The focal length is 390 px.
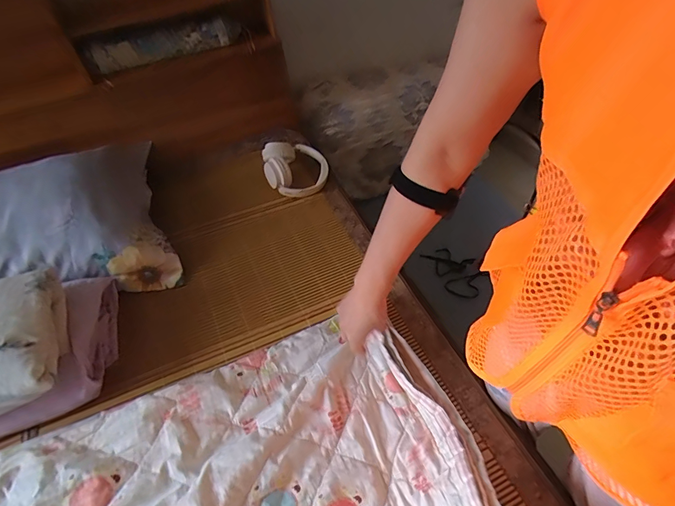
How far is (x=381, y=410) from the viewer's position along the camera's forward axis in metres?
0.660

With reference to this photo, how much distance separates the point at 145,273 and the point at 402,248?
1.965 ft

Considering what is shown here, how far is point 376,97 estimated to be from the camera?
1.314m

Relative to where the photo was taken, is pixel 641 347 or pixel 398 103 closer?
pixel 641 347

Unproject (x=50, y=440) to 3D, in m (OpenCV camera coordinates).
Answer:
(-0.460, 0.301, 0.628)

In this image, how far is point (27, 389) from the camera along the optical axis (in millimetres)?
581

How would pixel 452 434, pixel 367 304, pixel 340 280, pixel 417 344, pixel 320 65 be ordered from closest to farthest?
pixel 367 304, pixel 452 434, pixel 417 344, pixel 340 280, pixel 320 65

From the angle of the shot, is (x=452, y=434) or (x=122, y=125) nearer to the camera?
(x=452, y=434)

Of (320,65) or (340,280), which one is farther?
(320,65)

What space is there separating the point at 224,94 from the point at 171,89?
0.140 m

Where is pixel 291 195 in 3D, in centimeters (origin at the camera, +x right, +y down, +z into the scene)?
(-11.8, -14.9, 101.5)

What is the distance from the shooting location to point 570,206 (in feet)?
0.909

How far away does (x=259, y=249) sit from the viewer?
0.960 meters

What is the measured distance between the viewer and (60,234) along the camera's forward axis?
0.771m

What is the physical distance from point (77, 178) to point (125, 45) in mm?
336

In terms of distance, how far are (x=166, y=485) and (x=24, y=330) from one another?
327 millimetres

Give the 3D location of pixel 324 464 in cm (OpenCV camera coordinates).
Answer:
(-2.0, 32.5, 60.4)

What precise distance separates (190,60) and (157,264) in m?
0.541

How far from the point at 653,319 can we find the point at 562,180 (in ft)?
0.359

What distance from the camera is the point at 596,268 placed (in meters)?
0.245

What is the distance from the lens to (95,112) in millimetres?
974

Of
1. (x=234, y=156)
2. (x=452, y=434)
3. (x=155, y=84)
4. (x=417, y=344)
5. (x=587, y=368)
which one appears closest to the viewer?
(x=587, y=368)

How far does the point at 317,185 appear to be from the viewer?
1.036 meters
